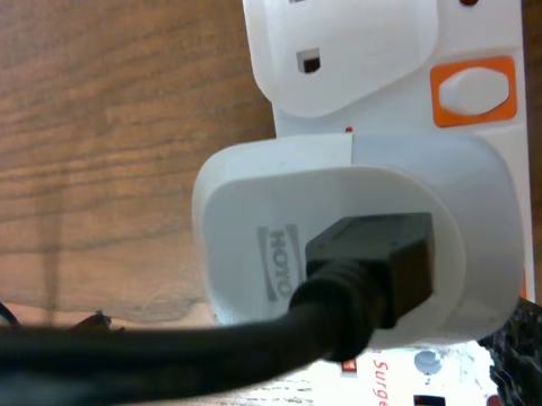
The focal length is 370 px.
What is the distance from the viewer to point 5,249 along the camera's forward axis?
18.6cm

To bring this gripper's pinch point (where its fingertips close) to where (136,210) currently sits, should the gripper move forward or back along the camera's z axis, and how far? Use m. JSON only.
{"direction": "forward", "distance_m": 0.061}

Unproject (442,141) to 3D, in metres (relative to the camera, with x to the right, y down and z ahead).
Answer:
(0.033, -0.012, 0.069)

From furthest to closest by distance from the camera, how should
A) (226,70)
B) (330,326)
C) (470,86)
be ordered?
(226,70) → (470,86) → (330,326)

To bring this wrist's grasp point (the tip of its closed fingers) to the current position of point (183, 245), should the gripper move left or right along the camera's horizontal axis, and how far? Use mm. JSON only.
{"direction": "left", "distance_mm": 39}

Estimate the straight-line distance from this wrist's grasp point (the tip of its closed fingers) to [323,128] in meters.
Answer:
0.057

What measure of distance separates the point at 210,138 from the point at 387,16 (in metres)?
0.076

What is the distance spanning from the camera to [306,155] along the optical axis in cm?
7.3

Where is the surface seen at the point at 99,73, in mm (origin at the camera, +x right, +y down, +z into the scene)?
(-69, -52, 149)

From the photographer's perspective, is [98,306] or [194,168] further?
[98,306]

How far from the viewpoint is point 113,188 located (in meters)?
0.158

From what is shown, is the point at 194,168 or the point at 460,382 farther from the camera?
the point at 194,168

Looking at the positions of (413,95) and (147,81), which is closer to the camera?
(413,95)

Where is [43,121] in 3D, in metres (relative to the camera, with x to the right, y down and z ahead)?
(-0.100, -0.036, 0.163)

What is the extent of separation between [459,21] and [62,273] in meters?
0.187

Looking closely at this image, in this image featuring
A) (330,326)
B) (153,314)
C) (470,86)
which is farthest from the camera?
(153,314)

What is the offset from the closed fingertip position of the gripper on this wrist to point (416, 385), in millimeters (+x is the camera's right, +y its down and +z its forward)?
(39, 19, 10)

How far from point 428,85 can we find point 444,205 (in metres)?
0.040

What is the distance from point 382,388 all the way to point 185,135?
4.35 inches

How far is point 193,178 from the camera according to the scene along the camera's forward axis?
0.145 metres

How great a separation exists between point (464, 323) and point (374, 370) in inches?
2.00

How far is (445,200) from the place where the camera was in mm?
64

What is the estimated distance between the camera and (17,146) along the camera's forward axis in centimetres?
17.1

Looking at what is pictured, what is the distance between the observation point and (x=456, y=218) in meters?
0.064

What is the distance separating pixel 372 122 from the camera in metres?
0.096

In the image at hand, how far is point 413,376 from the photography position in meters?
0.104

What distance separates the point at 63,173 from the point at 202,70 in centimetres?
8.1
